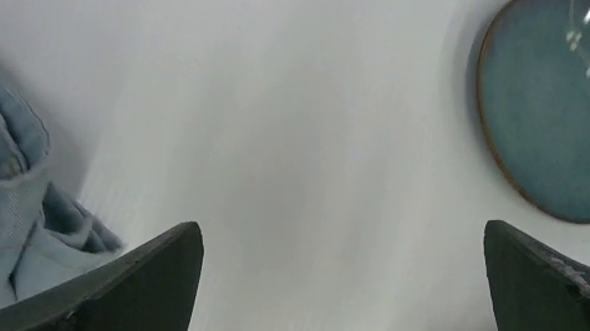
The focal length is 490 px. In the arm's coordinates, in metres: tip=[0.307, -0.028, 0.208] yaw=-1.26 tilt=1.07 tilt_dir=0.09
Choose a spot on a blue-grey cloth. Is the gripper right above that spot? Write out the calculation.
Blue-grey cloth: at (19, 238)
Going straight down, the gripper lands at: (238, 238)
Error right in the picture ≈ -0.114 m
Error up in the picture ≈ 0.000 m
Picture right, in the arm's axes = (cos(yaw), sin(yaw)) = (cos(-1.26), sin(-1.26)) = (0.306, -0.952)
Picture up, in the arm's axes = (-sin(yaw), cos(yaw)) = (0.952, 0.306)
Move = error right × picture right + error up × picture up = -0.114 × (0.306, -0.952) + 0.000 × (0.952, 0.306) = (-0.035, 0.109) m
Goal = tip + move = (0.307, -0.028) + (-0.035, 0.109) = (0.272, 0.081) m
Distance to move = √((-0.035)² + 0.109²) = 0.114 m
Lined up (within 0.02 m)? 0.114 ≥ 0.02, so no
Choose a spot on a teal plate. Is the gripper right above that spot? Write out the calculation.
Teal plate: at (566, 90)
Going straight down, the gripper lands at: (238, 238)
Error right in the picture ≈ 0.292 m
Error up in the picture ≈ 0.133 m
Picture right, in the arm's axes = (cos(yaw), sin(yaw)) = (cos(-1.26), sin(-1.26)) = (0.306, -0.952)
Picture up, in the arm's axes = (-sin(yaw), cos(yaw)) = (0.952, 0.306)
Move = error right × picture right + error up × picture up = 0.292 × (0.306, -0.952) + 0.133 × (0.952, 0.306) = (0.216, -0.237) m
Goal = tip + move = (0.307, -0.028) + (0.216, -0.237) = (0.523, -0.265) m
Distance to move = √(0.216² + (-0.237)²) = 0.321 m
Lined up (within 0.02 m)? 0.321 ≥ 0.02, so no
